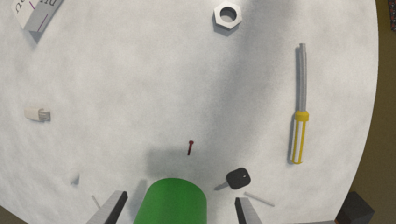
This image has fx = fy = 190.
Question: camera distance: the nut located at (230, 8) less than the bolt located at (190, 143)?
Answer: yes

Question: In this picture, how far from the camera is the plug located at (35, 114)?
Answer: about 19.4 centimeters

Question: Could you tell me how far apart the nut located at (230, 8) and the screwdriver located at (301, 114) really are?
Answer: about 13.3 centimeters

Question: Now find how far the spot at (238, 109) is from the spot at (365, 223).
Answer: about 169.2 centimeters

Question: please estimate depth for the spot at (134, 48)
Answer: about 18.5 centimeters

